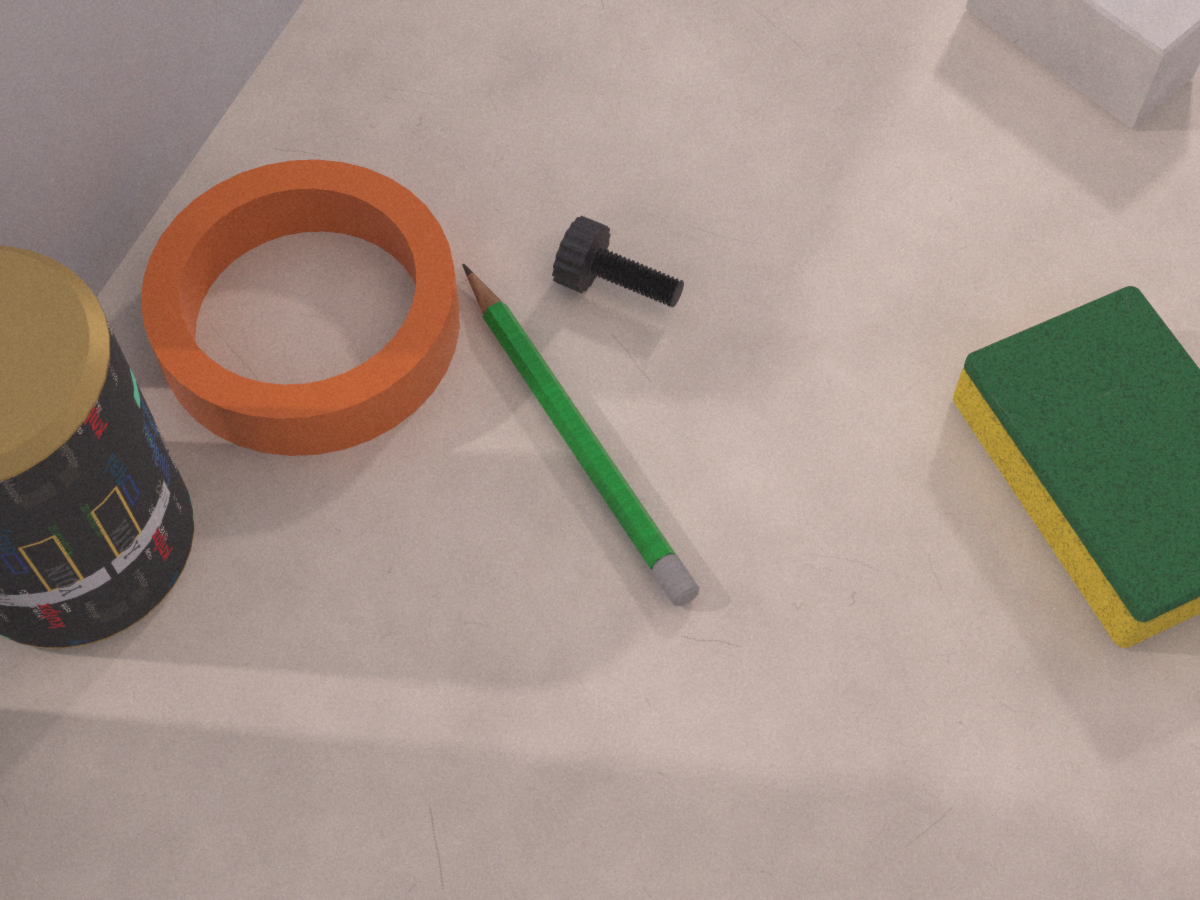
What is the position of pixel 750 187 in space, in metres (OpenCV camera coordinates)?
(0.053, -0.092, 0.588)

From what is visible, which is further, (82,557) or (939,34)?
(939,34)

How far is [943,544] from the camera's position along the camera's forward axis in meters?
0.52

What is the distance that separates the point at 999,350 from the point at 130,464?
10.37 inches

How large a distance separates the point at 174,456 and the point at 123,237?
85 millimetres

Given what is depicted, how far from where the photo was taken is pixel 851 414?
1.785 ft

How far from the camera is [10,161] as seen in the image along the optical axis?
0.49 meters

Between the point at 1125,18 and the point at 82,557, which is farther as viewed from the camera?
the point at 1125,18

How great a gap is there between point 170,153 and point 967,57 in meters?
0.29

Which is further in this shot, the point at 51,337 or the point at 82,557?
the point at 82,557

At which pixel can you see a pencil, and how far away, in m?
(585,446), 0.529 m

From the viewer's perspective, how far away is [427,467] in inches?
21.07

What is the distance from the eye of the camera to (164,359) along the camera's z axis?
52.7 centimetres

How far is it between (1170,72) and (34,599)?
0.41 m

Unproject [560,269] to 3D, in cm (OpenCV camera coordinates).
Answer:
(-1.3, -5.9, 55.2)

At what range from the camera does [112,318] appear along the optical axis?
0.56 m

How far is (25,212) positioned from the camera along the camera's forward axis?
1.672ft

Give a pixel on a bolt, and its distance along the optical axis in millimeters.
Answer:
(596, 260), 555 millimeters

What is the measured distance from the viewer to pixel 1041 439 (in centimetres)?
50.9
